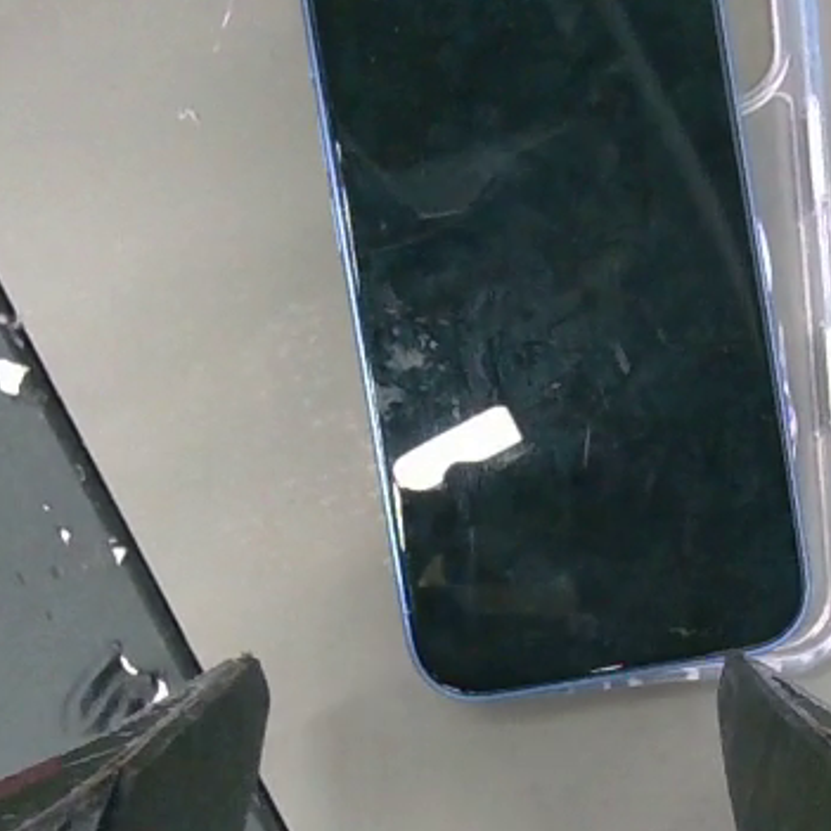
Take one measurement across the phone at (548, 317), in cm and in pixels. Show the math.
Real size ~ 7.0 cm
Opposite edges: (359, 346), (766, 285)
Size in the image = sqrt((766 - 359)**2 + (346 - 285)**2) = 412 px
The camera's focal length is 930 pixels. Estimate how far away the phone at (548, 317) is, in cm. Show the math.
Depth = focal length * real size / size in the image = 930 * 7.0 / 412 = 15.8 cm
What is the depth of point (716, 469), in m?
0.159
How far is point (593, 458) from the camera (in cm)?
15.8
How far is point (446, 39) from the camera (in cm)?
15.5
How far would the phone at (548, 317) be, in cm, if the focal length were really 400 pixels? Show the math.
Depth = focal length * real size / size in the image = 400 * 7.0 / 412 = 6.8 cm
